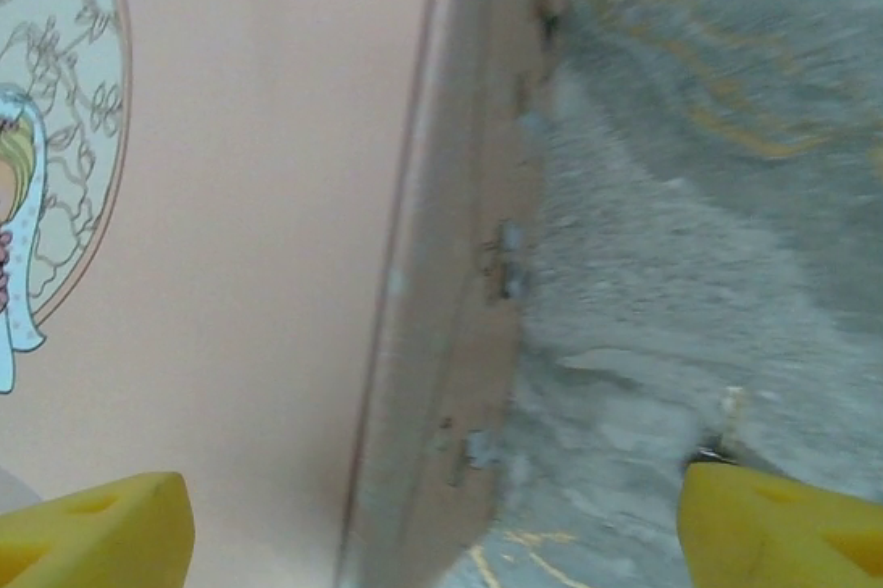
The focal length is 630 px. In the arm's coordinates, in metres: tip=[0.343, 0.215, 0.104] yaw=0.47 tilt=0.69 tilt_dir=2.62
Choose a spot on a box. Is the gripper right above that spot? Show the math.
Box: at (443, 357)
Spot straight below the gripper: (566, 422)
Error right in the picture ~ -0.010 m
Error up in the picture ~ 0.020 m
Picture right, in the arm's axes = (cos(yaw), sin(yaw)) = (cos(0.47), sin(0.47)) = (0.892, 0.453)
Picture up, in the arm's axes = (-sin(yaw), cos(yaw)) = (-0.453, 0.892)
Move = error right * picture right + error up * picture up = -0.010 * (0.892, 0.453) + 0.020 * (-0.453, 0.892) = (-0.018, 0.013) m
New position = tip + move = (0.343, 0.215) + (-0.018, 0.013) = (0.325, 0.228) m
Distance to move = sqrt((-0.018)**2 + 0.013**2) = 0.022 m
Lined up (within 0.02 m)? 0.022 >= 0.02, so no
